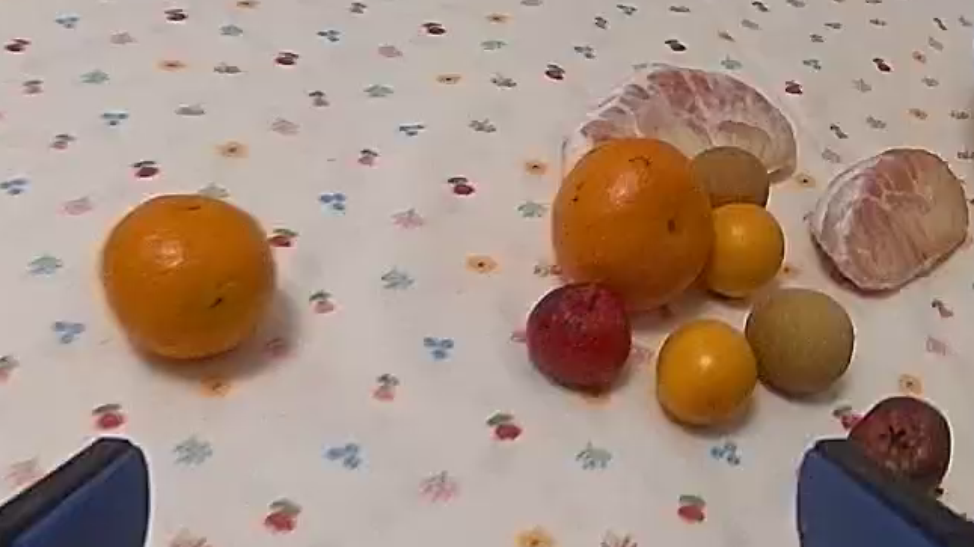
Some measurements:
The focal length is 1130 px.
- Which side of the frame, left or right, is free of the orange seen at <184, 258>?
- right
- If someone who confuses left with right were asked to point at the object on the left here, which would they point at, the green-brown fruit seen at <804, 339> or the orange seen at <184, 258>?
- the green-brown fruit
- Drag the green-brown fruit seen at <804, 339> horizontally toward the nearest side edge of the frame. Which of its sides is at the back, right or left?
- left
